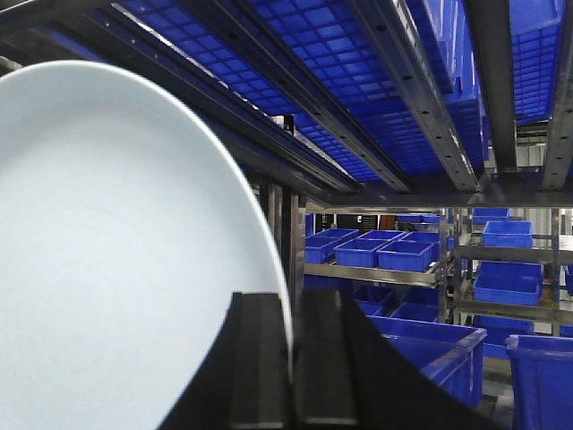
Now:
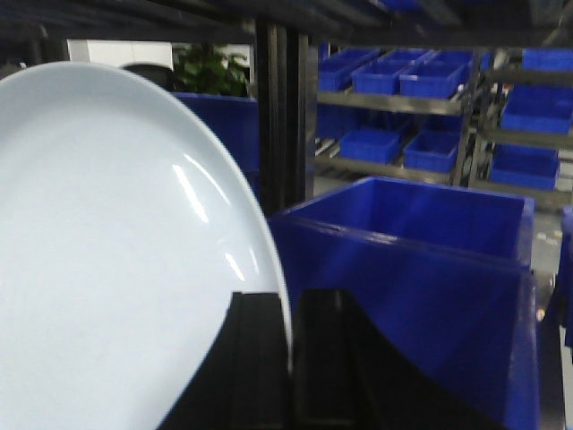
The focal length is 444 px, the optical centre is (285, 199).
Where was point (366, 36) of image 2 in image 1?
[342, 201]
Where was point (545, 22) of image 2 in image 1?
[467, 189]
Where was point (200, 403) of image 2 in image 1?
on the gripper
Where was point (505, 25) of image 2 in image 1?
[442, 194]
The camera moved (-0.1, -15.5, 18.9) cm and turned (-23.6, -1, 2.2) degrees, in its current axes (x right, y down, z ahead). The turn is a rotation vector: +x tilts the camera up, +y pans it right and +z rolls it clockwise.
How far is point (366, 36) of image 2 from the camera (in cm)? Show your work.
Same point in image 1: (342, 201)
Lens distortion: small
With the camera's turn undone = (342, 201) rotated by (23.6, 1, -2.2) degrees = (352, 4)
Shift in y = 4 - 36 = -32 px
Pixels from centre = 4 - 199 = -195 px
Depth = (focal length * move down - pixels from centre * move ahead) / shift = (444 * (-15.5) - (-195) * 18.9) / (-32) = (-6882 - (-3685.5)) / (-32) = -3196.5 / (-32) = 99.9 cm
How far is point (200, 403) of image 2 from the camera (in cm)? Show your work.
Same point in image 1: it moves with the camera, so can't triangulate
Depth by eye ≈ 7.5 cm
